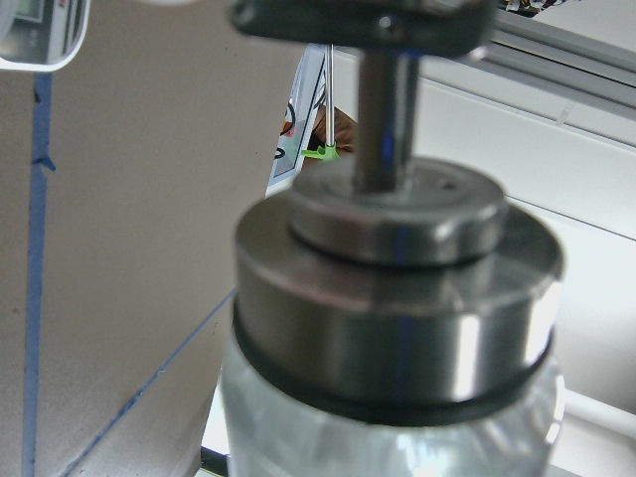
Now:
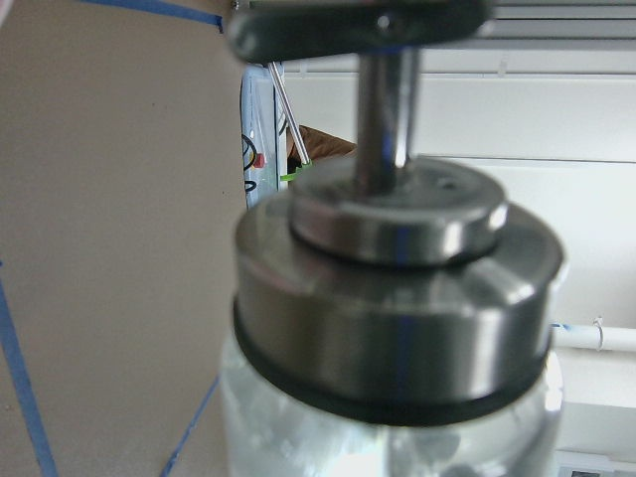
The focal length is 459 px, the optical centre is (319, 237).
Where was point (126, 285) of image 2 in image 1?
[149, 220]
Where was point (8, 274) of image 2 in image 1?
[54, 180]
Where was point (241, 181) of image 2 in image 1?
[275, 146]
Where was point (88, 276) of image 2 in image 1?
[121, 202]
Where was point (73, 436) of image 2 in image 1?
[61, 353]
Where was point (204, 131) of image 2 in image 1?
[259, 88]
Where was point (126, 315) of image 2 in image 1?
[140, 248]
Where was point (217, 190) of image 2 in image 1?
[251, 149]
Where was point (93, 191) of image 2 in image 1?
[150, 119]
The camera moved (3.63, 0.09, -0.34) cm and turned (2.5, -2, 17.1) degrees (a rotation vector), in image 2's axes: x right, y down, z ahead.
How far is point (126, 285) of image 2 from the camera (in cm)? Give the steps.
Match in image 1: (149, 220)
Lens distortion: small
Without the rotation = (149, 220) rotated by (-2.5, 2, -17.1) degrees = (172, 288)
Disparity in x = 172 − 126 = 46 px
Pixels from centre = 172 − 319 = -147 px
Depth = (focal length × move right − pixels from centre × move ahead) / disparity = (459 × 3.63 − (-147) × (-0.34)) / 46 = (1666.17 − 49.98) / 46 = 1616.19 / 46 = 35.1 cm
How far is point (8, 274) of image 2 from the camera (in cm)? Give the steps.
Match in image 1: (54, 180)
Lens distortion: small
Without the rotation = (54, 180) rotated by (-2.5, 2, -17.1) degrees = (73, 277)
Disparity in x = 73 − 8 = 65 px
Pixels from centre = 73 − 319 = -246 px
Depth = (focal length × move right − pixels from centre × move ahead) / disparity = (459 × 3.63 − (-246) × (-0.34)) / 65 = (1666.17 − 83.64) / 65 = 1582.53 / 65 = 24.3 cm
